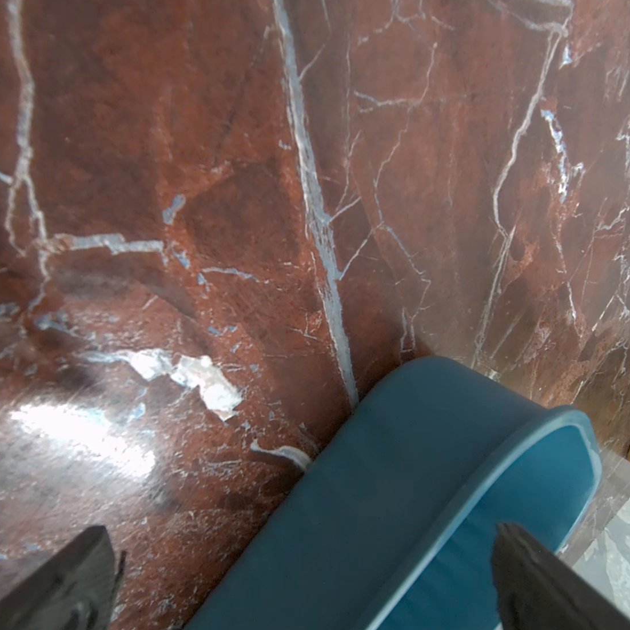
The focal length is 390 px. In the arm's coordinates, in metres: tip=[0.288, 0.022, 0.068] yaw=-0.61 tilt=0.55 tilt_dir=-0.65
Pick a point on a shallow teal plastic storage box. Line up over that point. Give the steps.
Shallow teal plastic storage box: at (374, 615)
Where the gripper would land: (216, 408)
Gap right in the picture ≈ 0.024 m
Gap up in the picture ≈ -0.045 m
Picture right, in the arm's axes = (cos(yaw), sin(yaw)) = (cos(-0.61), sin(-0.61)) = (0.820, -0.573)
Picture up, in the arm's axes = (-sin(yaw), cos(yaw)) = (0.573, 0.820)
Move = gap right · picture right + gap up · picture up = 0.024 · (0.820, -0.573) + (-0.045) · (0.573, 0.820) = (-0.006, -0.051) m
New position = tip + move = (0.288, 0.022) + (-0.006, -0.051) = (0.282, -0.029) m
Distance to move = √((-0.006)² + (-0.051)²) = 0.051 m
Lined up already (within 0.02 m)? 0.051 ≥ 0.02, so no
